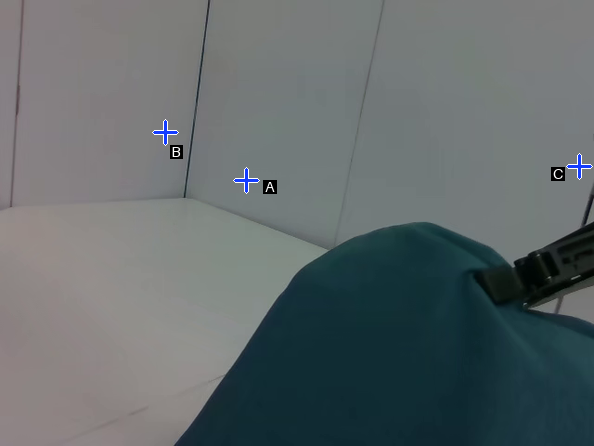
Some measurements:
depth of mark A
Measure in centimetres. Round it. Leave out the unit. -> 115
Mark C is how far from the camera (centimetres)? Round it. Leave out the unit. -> 79
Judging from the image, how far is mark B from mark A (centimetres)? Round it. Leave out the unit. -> 19
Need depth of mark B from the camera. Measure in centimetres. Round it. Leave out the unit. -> 116
